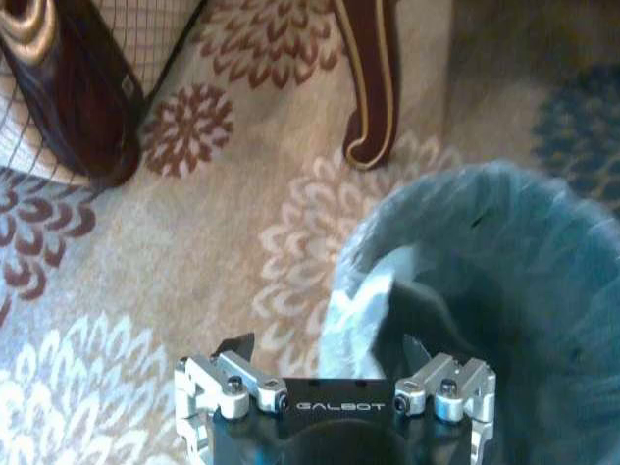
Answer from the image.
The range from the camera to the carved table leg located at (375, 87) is 47.6 cm.
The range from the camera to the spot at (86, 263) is 60.4 cm.
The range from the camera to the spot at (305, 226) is 57.2 cm.
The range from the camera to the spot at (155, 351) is 51.3 cm.
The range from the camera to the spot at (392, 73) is 46.4 cm.
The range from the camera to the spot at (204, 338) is 51.1 cm.
